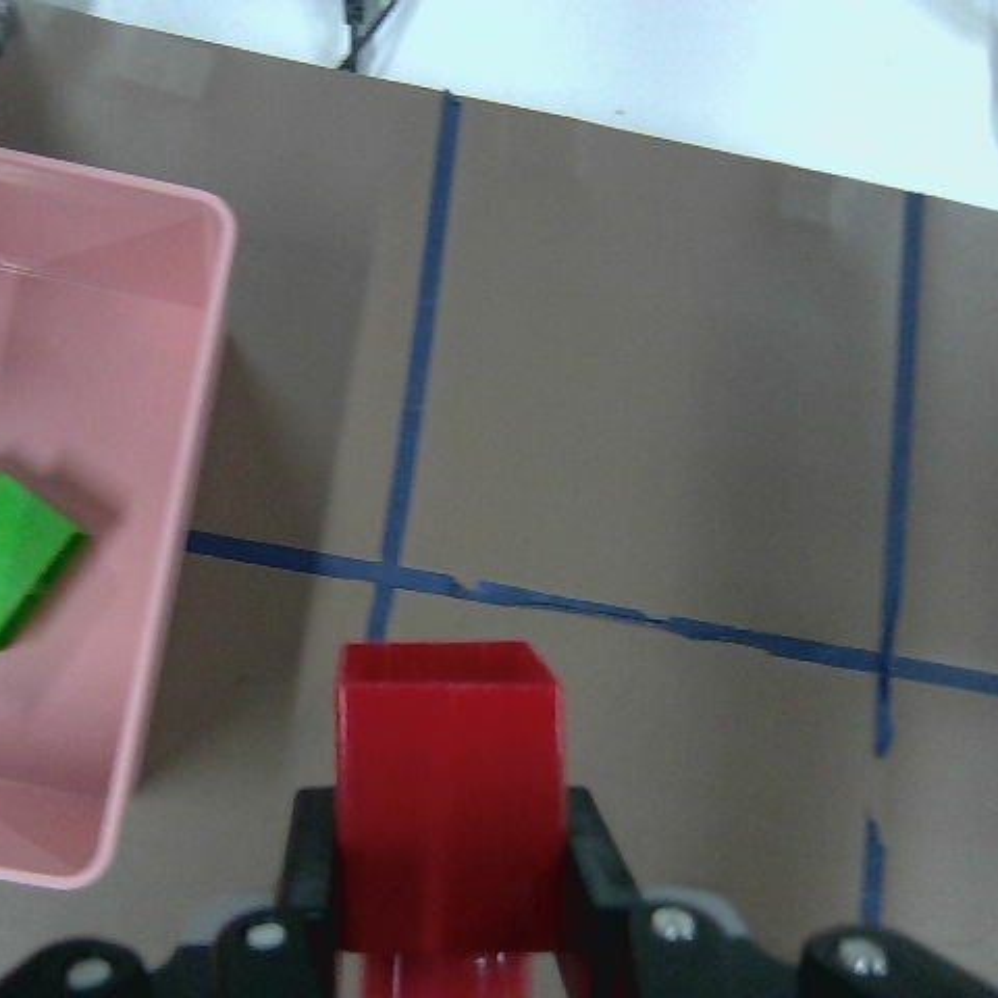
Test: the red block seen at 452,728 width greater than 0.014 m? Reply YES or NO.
YES
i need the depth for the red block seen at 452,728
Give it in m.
0.130 m
